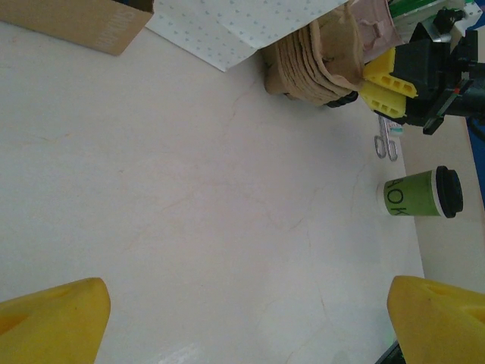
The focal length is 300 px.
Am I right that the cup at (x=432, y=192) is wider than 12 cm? No
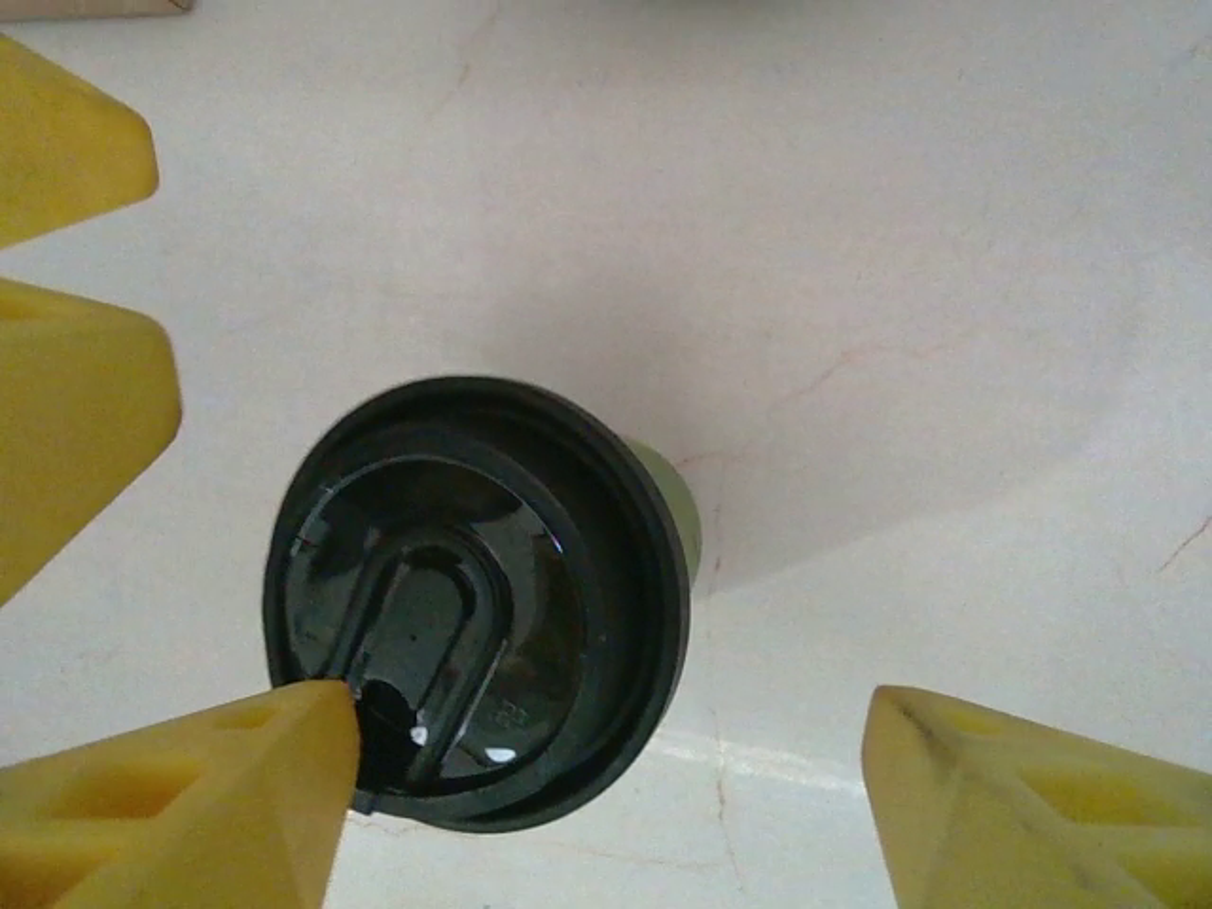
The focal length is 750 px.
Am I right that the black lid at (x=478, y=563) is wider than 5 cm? Yes
